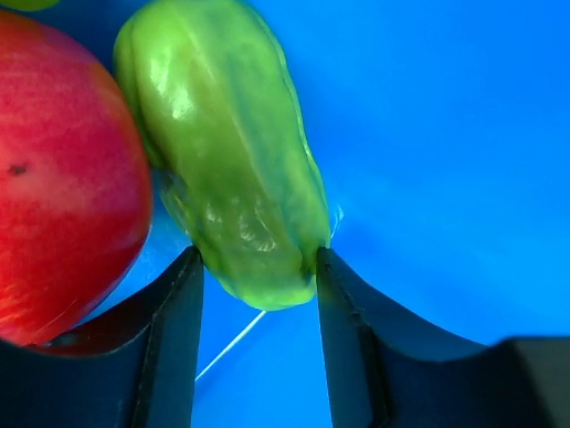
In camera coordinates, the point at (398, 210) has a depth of 6.2 inches.
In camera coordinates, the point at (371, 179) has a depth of 6.0 inches.
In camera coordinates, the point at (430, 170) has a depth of 4.8 inches.
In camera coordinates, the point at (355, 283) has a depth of 4.3 inches.
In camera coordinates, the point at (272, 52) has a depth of 4.7 inches.
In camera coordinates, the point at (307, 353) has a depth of 7.6 inches.
